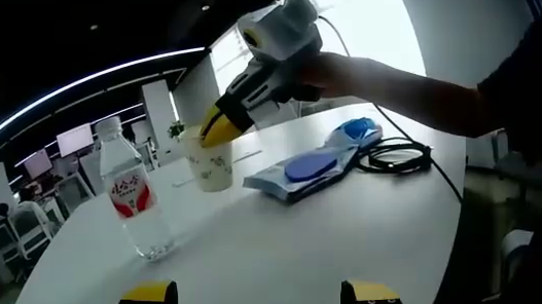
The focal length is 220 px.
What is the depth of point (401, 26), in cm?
148.7
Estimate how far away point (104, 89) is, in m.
3.947
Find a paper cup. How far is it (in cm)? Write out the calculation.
Pixel: (210, 163)
Edges: (189, 165), (230, 149)
Span in pixels = √((230 − 189)² + (165 − 149)²) = 44 px
True span ≈ 5.8 cm
Distance from the camera = focal length × true span / span in pixels = 220 × 5.8 / 44 = 29.0 cm
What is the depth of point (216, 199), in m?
0.380
